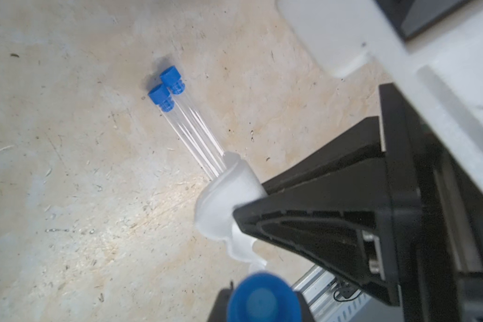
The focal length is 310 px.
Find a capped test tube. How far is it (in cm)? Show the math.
Pixel: (258, 306)
Endpoints: (226, 316), (301, 316)
Apparent span = 301 − 226 = 75 px
Actual span ≈ 1.8 cm
Distance from the camera = focal length × actual span / apparent span = 310 × 1.8 / 75 = 7.4 cm
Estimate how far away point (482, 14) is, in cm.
6.6
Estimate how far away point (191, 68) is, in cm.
28.4
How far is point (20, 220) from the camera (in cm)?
23.4
